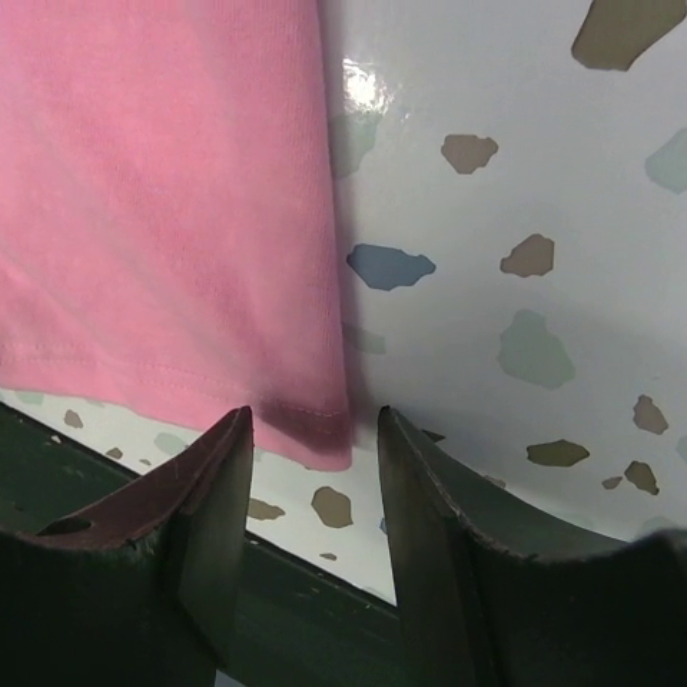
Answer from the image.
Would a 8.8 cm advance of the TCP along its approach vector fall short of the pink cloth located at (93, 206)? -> No.
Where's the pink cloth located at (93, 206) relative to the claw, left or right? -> Left.
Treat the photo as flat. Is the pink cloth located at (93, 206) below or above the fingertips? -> Above.
